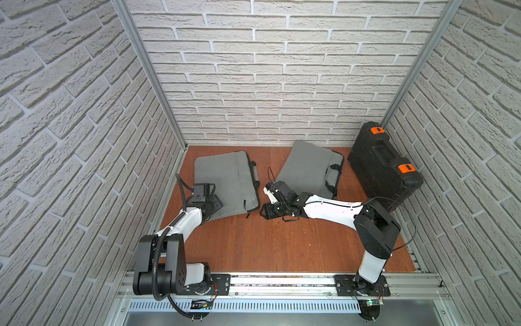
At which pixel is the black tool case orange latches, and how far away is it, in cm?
(384, 175), 85.5 cm
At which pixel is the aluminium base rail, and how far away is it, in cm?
(296, 286), 76.7 cm
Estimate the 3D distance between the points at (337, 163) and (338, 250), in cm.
46.8
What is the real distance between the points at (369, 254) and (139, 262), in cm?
55.4
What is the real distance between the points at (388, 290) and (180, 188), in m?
0.854
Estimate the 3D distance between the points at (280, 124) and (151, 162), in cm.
70.8
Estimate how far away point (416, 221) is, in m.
0.888
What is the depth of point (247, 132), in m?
1.200
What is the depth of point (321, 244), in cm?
86.2
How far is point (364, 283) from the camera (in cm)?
65.6
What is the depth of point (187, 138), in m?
1.241
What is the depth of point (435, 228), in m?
0.789
